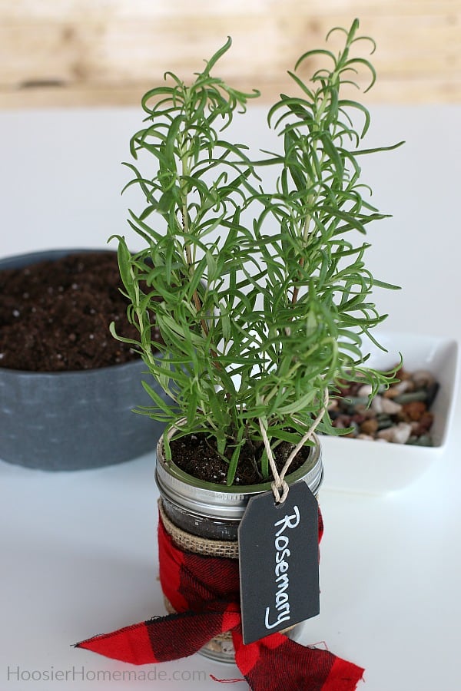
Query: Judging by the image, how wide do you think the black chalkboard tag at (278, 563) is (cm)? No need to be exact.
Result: 4 cm.
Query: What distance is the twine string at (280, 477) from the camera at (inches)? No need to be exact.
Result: 25 in.
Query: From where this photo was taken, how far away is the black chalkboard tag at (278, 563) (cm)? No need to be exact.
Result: 64 cm.
